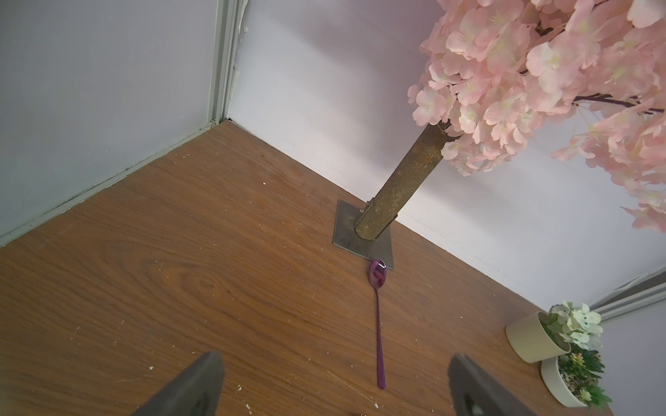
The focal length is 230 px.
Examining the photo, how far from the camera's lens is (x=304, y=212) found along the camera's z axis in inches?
20.16

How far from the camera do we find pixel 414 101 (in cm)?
32.2

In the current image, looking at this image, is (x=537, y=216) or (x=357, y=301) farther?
(x=537, y=216)

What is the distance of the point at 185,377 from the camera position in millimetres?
76

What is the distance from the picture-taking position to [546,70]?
20.0cm

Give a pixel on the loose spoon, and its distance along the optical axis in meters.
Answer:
(378, 324), 0.411 meters

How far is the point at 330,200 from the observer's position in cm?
58.9

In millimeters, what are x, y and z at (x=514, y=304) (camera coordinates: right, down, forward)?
(553, 221, 713)

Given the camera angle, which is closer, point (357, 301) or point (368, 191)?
point (357, 301)

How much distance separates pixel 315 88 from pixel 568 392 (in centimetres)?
82.8

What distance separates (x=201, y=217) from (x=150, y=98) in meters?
0.209

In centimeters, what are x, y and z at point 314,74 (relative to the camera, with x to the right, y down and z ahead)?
(-4.2, -31.6, 51.9)

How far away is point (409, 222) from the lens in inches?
26.99

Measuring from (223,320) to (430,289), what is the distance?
44.9 centimetres

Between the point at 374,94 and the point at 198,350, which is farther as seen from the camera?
the point at 374,94

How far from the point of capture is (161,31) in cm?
36.0

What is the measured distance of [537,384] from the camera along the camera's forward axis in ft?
1.713

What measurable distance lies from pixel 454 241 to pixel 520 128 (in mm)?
456
